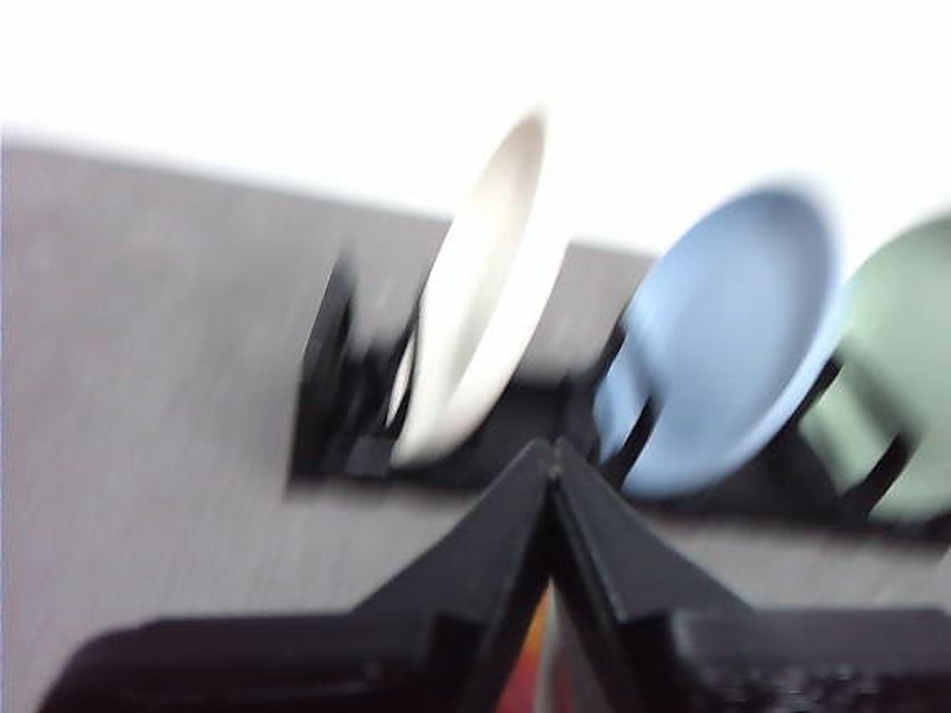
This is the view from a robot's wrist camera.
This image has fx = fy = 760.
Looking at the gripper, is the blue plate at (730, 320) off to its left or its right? Right.
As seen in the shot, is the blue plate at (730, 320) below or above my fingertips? Above.
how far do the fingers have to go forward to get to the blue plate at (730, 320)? 337 mm.
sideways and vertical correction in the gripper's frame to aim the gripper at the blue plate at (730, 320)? Right by 113 mm and down by 100 mm.
